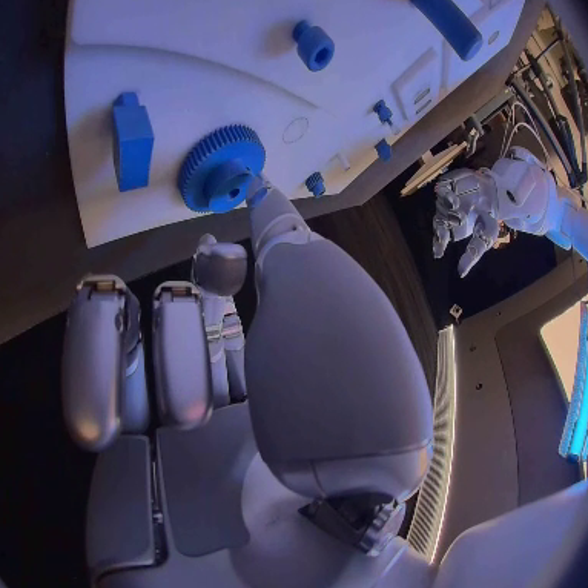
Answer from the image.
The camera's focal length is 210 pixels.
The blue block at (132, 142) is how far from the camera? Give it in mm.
Approximately 45 mm
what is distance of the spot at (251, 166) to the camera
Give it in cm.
Approximately 12.1 cm
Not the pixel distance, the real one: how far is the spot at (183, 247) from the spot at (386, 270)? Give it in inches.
Approximately 58.4 in
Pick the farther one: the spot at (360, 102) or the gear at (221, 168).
The spot at (360, 102)
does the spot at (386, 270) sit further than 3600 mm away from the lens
No
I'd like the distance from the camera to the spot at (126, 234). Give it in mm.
Approximately 112 mm
